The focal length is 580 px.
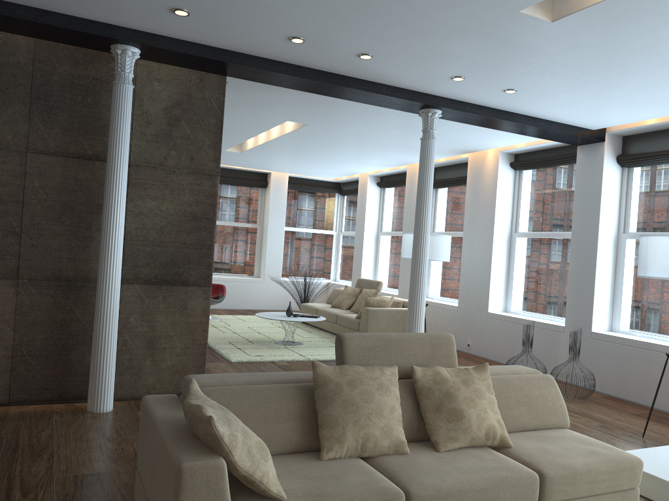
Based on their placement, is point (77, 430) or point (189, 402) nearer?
point (189, 402)

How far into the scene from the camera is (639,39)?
3.97 meters

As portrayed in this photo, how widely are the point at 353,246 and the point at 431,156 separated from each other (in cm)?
720

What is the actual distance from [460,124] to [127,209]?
13.0 ft

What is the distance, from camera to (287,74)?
5.02 m

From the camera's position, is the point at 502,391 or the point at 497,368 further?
the point at 497,368

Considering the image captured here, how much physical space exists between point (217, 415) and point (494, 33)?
126 inches

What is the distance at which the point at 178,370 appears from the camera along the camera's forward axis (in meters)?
5.11

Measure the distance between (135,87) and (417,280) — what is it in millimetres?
3163

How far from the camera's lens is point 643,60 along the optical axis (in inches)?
172

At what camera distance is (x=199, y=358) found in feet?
17.0

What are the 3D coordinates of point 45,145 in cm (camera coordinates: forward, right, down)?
(461, -230, -84)

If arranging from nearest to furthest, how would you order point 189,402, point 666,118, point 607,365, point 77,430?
point 189,402 → point 77,430 → point 666,118 → point 607,365

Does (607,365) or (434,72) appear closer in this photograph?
(434,72)

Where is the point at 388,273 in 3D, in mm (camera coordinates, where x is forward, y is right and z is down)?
(11543, 1074, 449)

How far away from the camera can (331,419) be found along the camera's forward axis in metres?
2.85

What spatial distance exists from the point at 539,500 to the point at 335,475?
42.6 inches

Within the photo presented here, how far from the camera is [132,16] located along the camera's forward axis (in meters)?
4.21

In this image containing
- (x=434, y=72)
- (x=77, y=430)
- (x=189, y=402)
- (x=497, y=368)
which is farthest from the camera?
(x=434, y=72)

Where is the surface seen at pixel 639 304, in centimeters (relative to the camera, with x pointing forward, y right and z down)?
(658, 347, 62)

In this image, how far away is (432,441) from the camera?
3061 mm

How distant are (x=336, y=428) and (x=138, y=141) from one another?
322 centimetres

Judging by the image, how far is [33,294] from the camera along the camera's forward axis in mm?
4604
